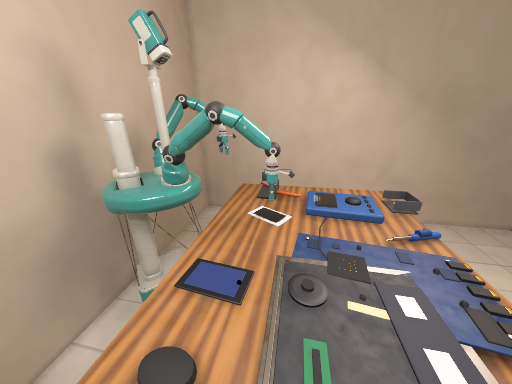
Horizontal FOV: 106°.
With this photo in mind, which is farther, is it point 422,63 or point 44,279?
point 422,63

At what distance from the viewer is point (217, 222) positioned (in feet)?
3.122

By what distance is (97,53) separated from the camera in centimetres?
115.5

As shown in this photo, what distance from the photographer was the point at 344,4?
68.09 inches

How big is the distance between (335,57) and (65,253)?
8.440ft

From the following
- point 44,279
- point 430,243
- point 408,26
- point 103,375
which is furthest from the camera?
point 408,26

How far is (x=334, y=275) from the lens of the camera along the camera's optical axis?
0.595m

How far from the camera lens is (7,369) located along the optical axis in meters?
0.862

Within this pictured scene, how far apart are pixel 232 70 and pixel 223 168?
3.648ft

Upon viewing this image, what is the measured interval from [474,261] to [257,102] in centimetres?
252.0

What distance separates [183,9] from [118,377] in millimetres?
2727

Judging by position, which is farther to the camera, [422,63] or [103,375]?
[422,63]

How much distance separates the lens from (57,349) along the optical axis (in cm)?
104.7

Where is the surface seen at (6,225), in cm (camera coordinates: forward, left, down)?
(83.1, 106.8, 14.3)

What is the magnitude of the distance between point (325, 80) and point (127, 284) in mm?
2533

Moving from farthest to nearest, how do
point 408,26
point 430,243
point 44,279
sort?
point 408,26, point 44,279, point 430,243

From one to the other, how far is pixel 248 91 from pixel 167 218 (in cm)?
159.6

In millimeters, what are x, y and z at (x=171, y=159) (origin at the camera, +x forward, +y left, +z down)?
(952, 414, -159)

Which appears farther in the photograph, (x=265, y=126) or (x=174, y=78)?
(x=265, y=126)

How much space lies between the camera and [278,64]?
1.995m

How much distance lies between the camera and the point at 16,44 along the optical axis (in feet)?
2.711

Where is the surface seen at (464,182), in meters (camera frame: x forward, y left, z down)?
(2.045, -2.195, -0.100)

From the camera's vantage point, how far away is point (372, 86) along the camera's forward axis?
6.248 feet
